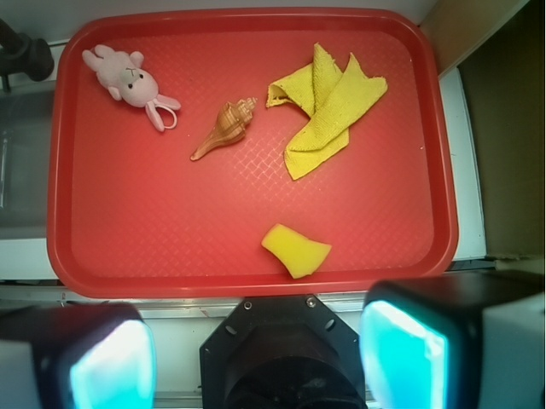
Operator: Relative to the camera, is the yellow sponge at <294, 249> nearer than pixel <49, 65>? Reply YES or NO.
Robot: YES
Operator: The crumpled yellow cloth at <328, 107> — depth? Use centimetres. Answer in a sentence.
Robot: Relative to the camera, the crumpled yellow cloth at <328, 107> sits at a depth of 26.5 centimetres.
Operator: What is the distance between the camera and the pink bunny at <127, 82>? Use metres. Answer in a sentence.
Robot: The pink bunny at <127, 82> is at a depth of 0.259 metres.
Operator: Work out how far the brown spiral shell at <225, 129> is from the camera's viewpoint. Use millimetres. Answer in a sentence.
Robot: The range from the camera to the brown spiral shell at <225, 129> is 263 millimetres.
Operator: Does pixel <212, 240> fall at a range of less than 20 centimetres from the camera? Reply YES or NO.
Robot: NO
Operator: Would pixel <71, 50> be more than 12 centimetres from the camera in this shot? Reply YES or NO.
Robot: YES
